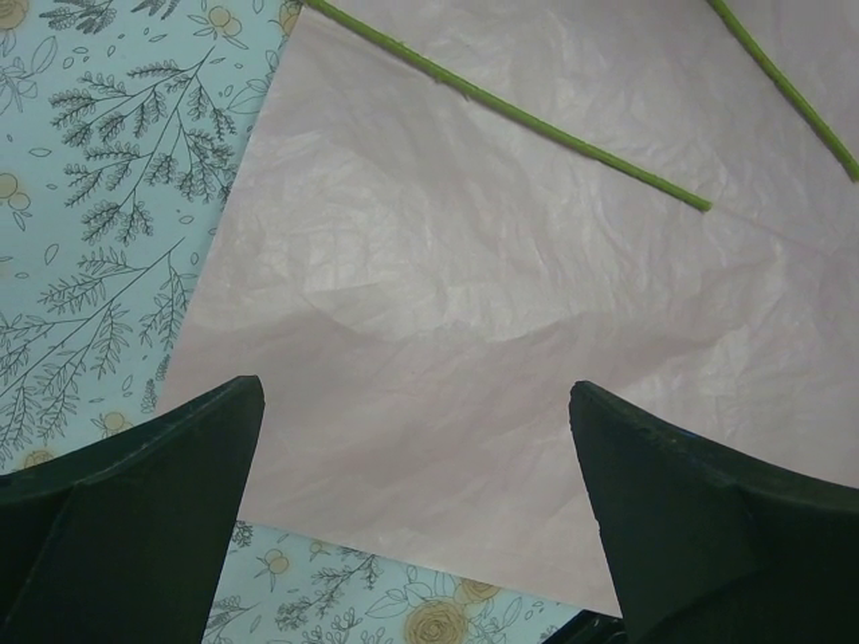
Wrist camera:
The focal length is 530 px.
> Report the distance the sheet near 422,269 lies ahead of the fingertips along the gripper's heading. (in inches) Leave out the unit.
5.3
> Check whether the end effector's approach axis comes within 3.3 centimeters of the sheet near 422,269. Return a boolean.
False
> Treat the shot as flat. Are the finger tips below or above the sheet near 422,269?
Below
